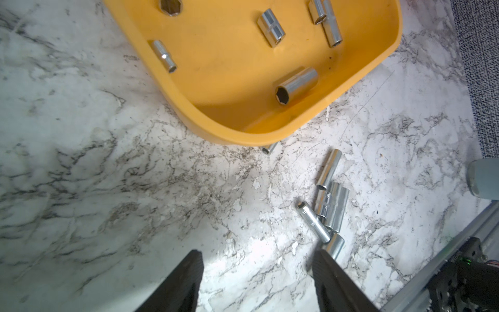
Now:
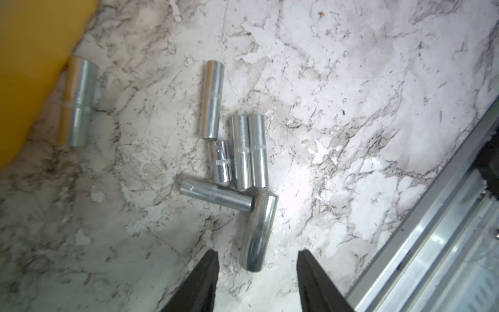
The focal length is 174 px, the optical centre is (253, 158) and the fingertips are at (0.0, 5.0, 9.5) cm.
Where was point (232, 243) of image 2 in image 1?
[304, 259]
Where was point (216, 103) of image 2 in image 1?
[333, 170]
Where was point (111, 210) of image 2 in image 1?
[258, 197]
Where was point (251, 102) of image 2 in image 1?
[341, 179]
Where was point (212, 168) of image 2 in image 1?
[318, 205]
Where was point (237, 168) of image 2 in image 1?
[328, 213]
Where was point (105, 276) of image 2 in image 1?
[235, 238]
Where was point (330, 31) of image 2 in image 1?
[382, 166]
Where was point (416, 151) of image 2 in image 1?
[403, 258]
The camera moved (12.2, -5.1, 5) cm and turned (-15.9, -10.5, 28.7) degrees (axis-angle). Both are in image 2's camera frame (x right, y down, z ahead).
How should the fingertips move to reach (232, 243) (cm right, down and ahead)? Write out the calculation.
Same point in image 1: (304, 259)
Lens distortion: small
With the camera's turn undone = (304, 259) rotated by (15.9, 10.5, -28.7) degrees = (365, 167)
Shift in x = 365 - 232 = 133 px
Pixels from centre = 365 - 253 = 112 px
Depth = (focal length * move right - pixels from centre * move ahead) / shift = (174 * 12.2 - 112 * 5) / 133 = (2122.8 - 560) / 133 = 1562.8 / 133 = 11.8 cm
Right of the camera ≈ -1.4 cm
Down from the camera ≈ 5.3 cm
Offset = (right, down, depth) - fingertips = (-1.4, 5.3, 11.8) - (0.0, 5.0, 9.5) = (-1.4, 0.3, 2.3) cm
Is that point where the fingertips would close? no
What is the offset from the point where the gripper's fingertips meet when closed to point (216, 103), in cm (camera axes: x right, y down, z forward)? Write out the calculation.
Same point in image 1: (333, 170)
Lens distortion: small
With the camera's turn undone = (333, 170) rotated by (15.9, 10.5, -28.7) degrees = (362, 65)
Shift in x = 362 - 216 = 146 px
Pixels from centre = 362 - 253 = 109 px
Depth = (focal length * move right - pixels from centre * move ahead) / shift = (174 * 12.2 - 109 * 5) / 146 = (2122.8 - 545) / 146 = 1577.8 / 146 = 10.8 cm
Right of the camera ≈ -2.3 cm
Down from the camera ≈ -3.2 cm
Offset = (right, down, depth) - fingertips = (-2.3, -3.2, 10.8) - (0.0, 5.0, 9.5) = (-2.3, -8.2, 1.3) cm
Is that point where the fingertips would close? no
